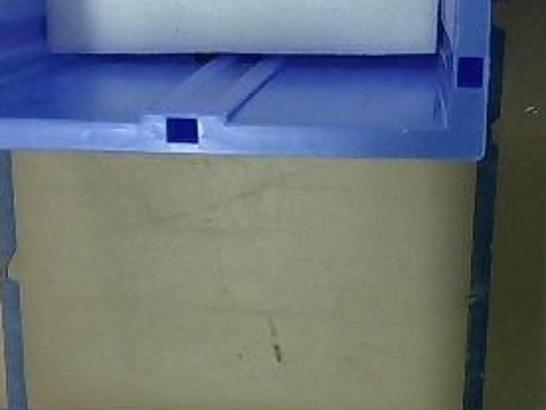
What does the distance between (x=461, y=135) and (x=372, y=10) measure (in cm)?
11.3

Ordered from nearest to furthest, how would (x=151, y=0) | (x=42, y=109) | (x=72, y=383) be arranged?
(x=42, y=109) < (x=151, y=0) < (x=72, y=383)

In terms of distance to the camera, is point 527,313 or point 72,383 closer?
point 527,313

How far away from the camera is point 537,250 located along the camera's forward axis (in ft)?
1.46

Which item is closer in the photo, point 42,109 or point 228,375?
point 42,109

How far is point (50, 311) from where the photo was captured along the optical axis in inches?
19.70

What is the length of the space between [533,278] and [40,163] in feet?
0.83

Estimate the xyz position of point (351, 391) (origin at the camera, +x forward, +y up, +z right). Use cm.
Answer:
(48.6, -9.8, 4.1)

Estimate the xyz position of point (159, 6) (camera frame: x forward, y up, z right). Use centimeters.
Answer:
(40.9, 8.7, -5.0)

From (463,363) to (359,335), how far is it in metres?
0.06

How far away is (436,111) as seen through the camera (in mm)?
324

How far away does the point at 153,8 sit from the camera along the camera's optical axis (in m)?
0.41

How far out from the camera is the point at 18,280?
1.633ft

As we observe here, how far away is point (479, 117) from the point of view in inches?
11.77

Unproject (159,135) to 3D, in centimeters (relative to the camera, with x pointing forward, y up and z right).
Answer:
(31.4, 2.3, -3.8)

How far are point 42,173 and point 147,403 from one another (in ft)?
0.44

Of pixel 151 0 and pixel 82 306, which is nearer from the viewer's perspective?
pixel 151 0

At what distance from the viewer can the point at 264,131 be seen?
309mm

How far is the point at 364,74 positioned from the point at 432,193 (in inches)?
3.33

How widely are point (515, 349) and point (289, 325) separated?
117mm

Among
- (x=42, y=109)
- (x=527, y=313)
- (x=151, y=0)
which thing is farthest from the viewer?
(x=527, y=313)

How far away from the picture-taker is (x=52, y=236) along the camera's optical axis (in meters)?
0.49

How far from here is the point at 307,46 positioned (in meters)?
0.40
